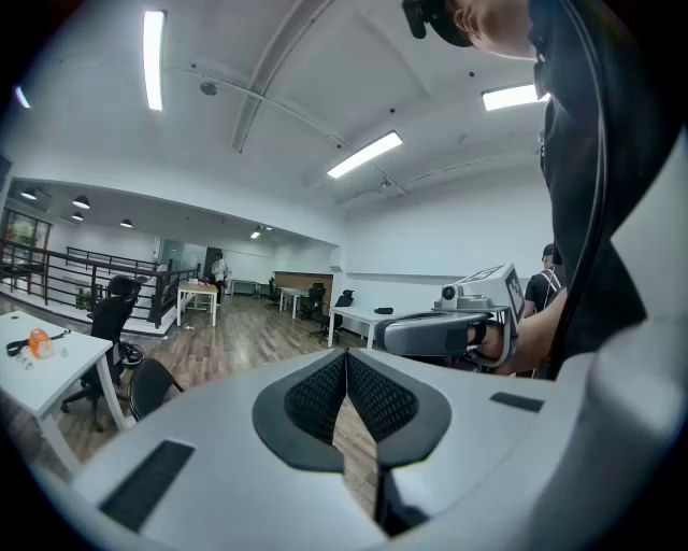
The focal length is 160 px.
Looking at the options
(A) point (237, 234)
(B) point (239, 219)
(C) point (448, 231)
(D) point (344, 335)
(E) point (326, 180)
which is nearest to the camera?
(C) point (448, 231)

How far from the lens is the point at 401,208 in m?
3.031

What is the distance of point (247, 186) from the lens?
2.589 meters

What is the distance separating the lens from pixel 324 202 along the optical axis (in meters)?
3.756

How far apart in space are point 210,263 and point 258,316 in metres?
3.568

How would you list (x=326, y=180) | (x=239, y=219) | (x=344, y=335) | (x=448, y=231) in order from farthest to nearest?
(x=344, y=335), (x=326, y=180), (x=239, y=219), (x=448, y=231)

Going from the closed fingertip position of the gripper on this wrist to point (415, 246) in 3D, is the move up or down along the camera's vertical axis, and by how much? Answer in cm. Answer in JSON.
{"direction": "up", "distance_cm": 48.0}

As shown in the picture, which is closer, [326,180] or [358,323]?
[326,180]

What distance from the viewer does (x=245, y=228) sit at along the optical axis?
19.096 feet

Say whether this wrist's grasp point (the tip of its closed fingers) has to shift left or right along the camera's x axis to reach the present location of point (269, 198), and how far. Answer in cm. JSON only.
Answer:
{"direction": "left", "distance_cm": 147.6}

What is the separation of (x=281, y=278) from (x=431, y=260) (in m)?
6.046

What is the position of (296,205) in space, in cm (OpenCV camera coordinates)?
(-102.0, -141.7, 327.2)

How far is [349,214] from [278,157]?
2.190m

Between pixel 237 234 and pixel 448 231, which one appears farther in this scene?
pixel 237 234

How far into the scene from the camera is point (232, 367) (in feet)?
5.297

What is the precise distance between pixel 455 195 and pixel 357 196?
6.446ft

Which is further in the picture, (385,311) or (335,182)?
(335,182)

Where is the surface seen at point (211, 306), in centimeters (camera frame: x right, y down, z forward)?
(-358.3, 96.6, 361.6)

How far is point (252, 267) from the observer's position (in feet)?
19.915

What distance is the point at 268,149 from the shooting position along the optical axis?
2409 mm

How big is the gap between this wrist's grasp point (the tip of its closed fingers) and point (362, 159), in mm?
2326

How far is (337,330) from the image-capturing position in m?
3.540

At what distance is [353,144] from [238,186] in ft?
7.056

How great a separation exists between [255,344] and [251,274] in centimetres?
441.9

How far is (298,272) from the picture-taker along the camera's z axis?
601.7 centimetres

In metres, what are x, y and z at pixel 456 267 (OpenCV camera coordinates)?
(1.732, -0.049, 2.190)

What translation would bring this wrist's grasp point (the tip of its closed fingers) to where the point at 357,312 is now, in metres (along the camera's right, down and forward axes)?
(0.229, 0.664, 2.587)
